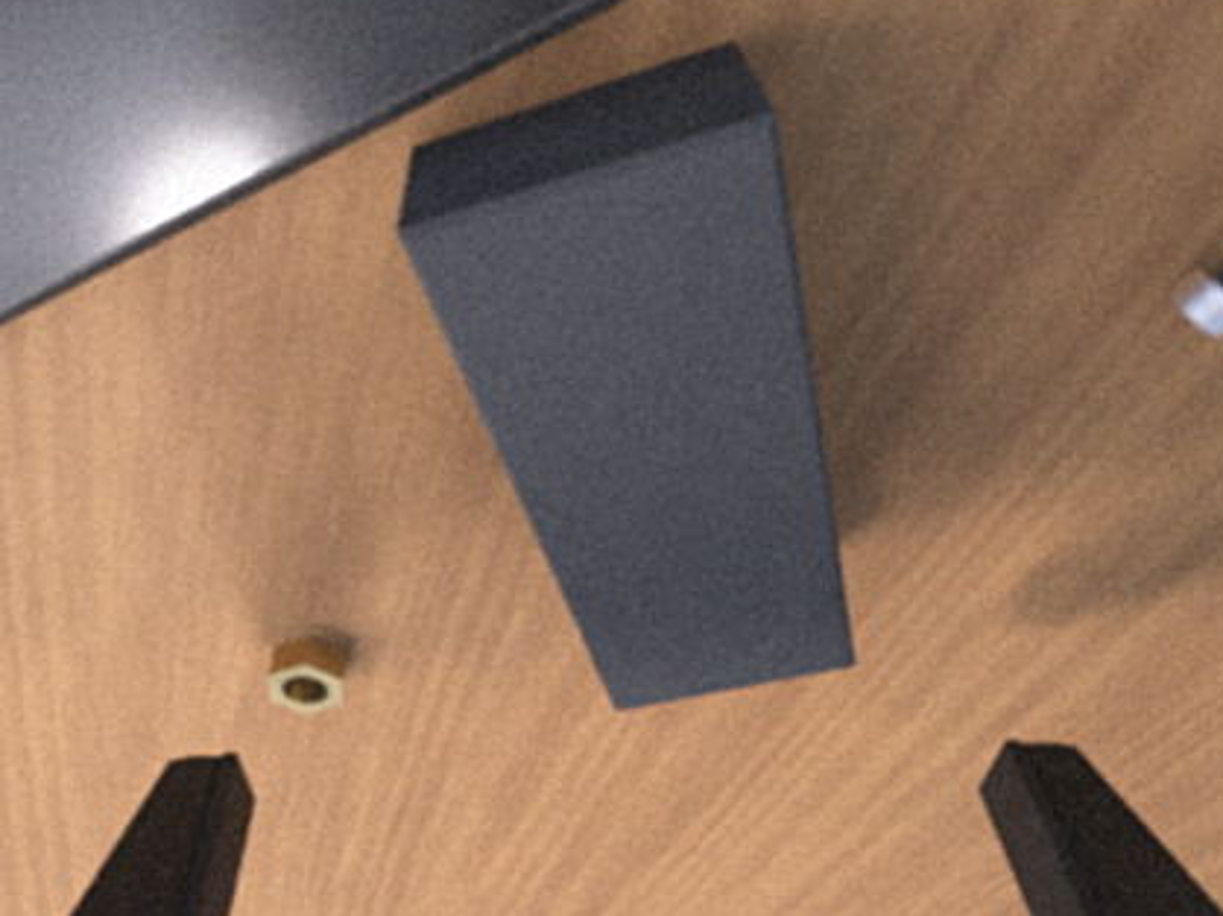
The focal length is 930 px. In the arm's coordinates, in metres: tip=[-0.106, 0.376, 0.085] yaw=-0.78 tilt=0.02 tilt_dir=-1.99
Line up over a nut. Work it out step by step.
Nut: pixel (308, 659)
Where the gripper would land: (604, 651)
Error right in the picture: about -0.039 m
Error up in the picture: about 0.005 m
Picture right, in the arm's axes = (cos(yaw), sin(yaw)) = (cos(-0.78), sin(-0.78)) = (0.711, -0.703)
Picture up, in the arm's axes = (-sin(yaw), cos(yaw)) = (0.703, 0.711)
Move = error right * picture right + error up * picture up = -0.039 * (0.711, -0.703) + 0.005 * (0.703, 0.711) = (-0.024, 0.031) m
New position = tip + move = (-0.106, 0.376) + (-0.024, 0.031) = (-0.130, 0.407) m
Distance to move = sqrt((-0.024)^2 + 0.031^2) = 0.039 m
Already lined up (within 0.02 m)? 0.039 >= 0.02, so no
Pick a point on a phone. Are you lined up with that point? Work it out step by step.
Phone: pixel (86, 13)
Where the gripper would land: (604, 651)
Error right in the picture: about -0.041 m
Error up in the picture: about 0.085 m
Picture right, in the arm's axes = (cos(yaw), sin(yaw)) = (cos(-0.78), sin(-0.78)) = (0.711, -0.703)
Picture up, in the arm's axes = (-sin(yaw), cos(yaw)) = (0.703, 0.711)
Move = error right * picture right + error up * picture up = -0.041 * (0.711, -0.703) + 0.085 * (0.703, 0.711) = (0.031, 0.089) m
New position = tip + move = (-0.106, 0.376) + (0.031, 0.089) = (-0.075, 0.465) m
Distance to move = sqrt(0.031^2 + 0.089^2) = 0.094 m
Lined up (within 0.02 m)? 0.094 >= 0.02, so no
